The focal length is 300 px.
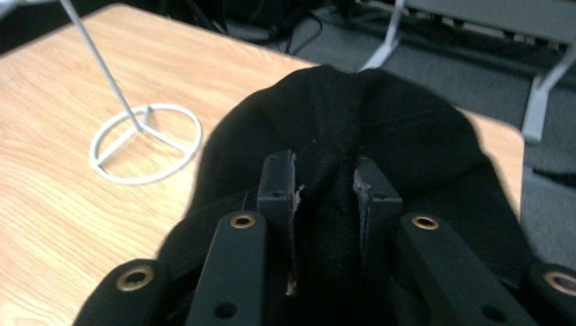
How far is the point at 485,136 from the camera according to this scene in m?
0.420

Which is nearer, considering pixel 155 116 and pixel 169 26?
pixel 155 116

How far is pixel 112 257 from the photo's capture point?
28.7 centimetres

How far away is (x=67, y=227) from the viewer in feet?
1.003

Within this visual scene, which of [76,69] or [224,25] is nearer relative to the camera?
[76,69]

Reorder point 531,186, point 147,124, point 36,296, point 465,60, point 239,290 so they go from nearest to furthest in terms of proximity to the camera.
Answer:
point 239,290 → point 36,296 → point 147,124 → point 531,186 → point 465,60

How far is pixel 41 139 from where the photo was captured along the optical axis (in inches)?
15.28

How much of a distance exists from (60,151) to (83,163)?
0.140 feet

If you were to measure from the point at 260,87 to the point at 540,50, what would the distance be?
1.909 meters

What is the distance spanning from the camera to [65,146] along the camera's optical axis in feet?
1.253

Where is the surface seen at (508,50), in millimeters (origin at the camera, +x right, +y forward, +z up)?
(1230, 1629, 622)

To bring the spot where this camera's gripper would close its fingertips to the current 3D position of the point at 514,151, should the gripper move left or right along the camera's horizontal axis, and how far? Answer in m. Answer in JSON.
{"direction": "right", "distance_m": 0.303}

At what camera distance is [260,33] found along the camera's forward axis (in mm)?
1781

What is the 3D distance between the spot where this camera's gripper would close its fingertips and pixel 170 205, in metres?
0.258

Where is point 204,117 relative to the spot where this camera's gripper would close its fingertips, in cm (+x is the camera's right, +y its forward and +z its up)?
(-12.7, 30.8, 7.1)

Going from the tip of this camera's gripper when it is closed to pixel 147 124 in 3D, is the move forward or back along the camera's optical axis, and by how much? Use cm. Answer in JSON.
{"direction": "forward", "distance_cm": 29.7}

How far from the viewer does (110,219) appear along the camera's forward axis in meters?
0.313

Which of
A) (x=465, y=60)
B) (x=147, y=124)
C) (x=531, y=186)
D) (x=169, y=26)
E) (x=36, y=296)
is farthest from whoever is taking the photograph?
(x=465, y=60)

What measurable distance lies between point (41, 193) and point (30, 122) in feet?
0.465

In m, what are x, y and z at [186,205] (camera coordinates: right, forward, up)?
(-0.111, 0.326, -0.048)

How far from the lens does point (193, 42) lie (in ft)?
1.816

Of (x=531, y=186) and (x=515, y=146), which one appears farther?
(x=531, y=186)

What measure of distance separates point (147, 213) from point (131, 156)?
0.305 ft

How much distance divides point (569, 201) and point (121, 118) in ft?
4.295

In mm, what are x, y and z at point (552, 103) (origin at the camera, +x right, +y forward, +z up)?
(1173, 1300, 261)

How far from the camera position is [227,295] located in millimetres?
51

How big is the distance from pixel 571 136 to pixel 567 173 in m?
0.246
